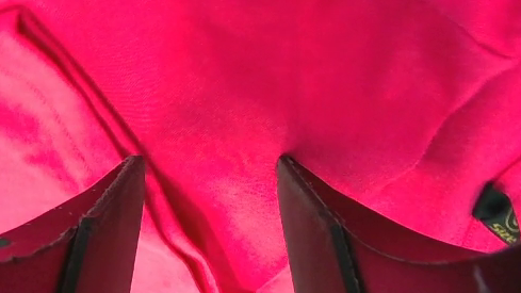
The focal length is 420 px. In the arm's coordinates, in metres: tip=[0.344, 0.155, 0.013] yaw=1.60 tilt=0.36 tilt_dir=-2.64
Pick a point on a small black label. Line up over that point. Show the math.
Small black label: at (499, 217)
Spot straight below the gripper: (210, 167)
Offset right in the image ≈ 0.100 m
Offset up in the image ≈ -0.011 m
Image right, in the arm's axes = (cos(yaw), sin(yaw)) = (cos(1.60), sin(1.60)) = (-0.029, 1.000)
Image up, in the arm's axes = (-sin(yaw), cos(yaw)) = (-1.000, -0.029)
Move = offset right * image right + offset up * image up = 0.100 * (-0.029, 1.000) + (-0.011) * (-1.000, -0.029) = (0.008, 0.100) m
New position = tip + move = (0.344, 0.155) + (0.008, 0.100) = (0.352, 0.255) m
Distance to move = sqrt(0.008^2 + 0.100^2) = 0.100 m
Lined up already (within 0.02 m)? 0.100 >= 0.02, so no
